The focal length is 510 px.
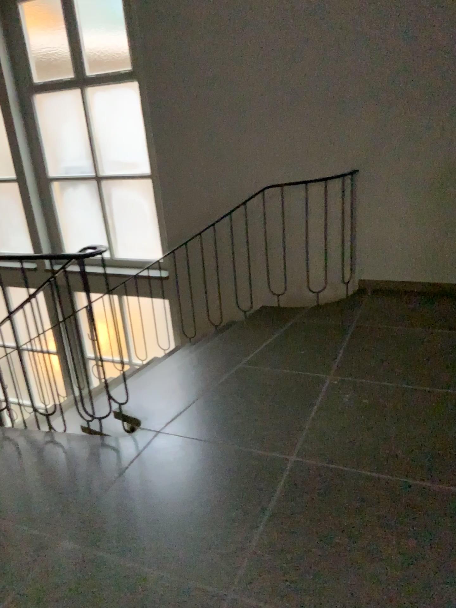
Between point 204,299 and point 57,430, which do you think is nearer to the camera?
point 57,430

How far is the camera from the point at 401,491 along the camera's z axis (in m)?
1.92

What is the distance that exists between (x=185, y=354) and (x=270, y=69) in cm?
217

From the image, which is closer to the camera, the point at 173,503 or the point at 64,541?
the point at 64,541

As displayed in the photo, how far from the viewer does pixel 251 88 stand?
3.82 metres

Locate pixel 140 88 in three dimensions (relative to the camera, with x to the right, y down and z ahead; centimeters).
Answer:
(-72, -174, 421)

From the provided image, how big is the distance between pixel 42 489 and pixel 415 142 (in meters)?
3.11

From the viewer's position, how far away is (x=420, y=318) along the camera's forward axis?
3383 mm

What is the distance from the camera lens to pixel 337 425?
2359mm

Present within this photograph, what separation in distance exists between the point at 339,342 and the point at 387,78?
5.97ft

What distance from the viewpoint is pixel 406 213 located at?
12.1 ft

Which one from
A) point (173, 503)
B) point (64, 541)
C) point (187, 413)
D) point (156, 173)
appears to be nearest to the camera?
point (64, 541)

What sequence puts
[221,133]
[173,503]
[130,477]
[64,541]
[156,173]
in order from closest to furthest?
[64,541], [173,503], [130,477], [221,133], [156,173]

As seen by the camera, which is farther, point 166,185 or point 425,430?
point 166,185

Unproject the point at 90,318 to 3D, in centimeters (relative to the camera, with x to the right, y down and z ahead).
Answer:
(-90, 14, 335)

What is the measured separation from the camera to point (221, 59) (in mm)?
3844

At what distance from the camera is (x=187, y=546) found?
177 cm

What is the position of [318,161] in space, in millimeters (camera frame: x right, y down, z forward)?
(687, -1022, 3811)

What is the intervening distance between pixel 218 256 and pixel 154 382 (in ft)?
5.49

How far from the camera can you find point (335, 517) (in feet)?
6.01

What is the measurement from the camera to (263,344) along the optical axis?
326 centimetres

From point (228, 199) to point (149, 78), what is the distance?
3.82 feet

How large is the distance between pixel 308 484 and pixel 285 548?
331 mm
